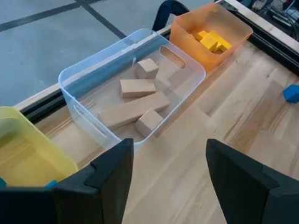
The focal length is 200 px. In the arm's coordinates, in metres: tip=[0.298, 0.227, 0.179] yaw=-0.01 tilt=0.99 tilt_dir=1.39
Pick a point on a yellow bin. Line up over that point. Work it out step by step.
Yellow bin: pixel (10, 149)
Spot straight below the gripper: (127, 210)
Error right in the image ≈ -0.160 m
Error up in the image ≈ 0.064 m
Image right, in the arm's axes = (cos(yaw), sin(yaw)) = (cos(-0.01), sin(-0.01)) = (1.000, -0.010)
Image up, in the arm's axes = (-sin(yaw), cos(yaw)) = (0.010, 1.000)
Move = error right × image right + error up × image up = -0.160 × (1.000, -0.010) + 0.064 × (0.010, 1.000) = (-0.159, 0.066) m
Target = tip + move = (0.298, 0.227) + (-0.159, 0.066) = (0.139, 0.293) m
Length of the move = √((-0.159)² + 0.066²) = 0.172 m
Lined up already (within 0.02 m)? 0.172 ≥ 0.02, so no
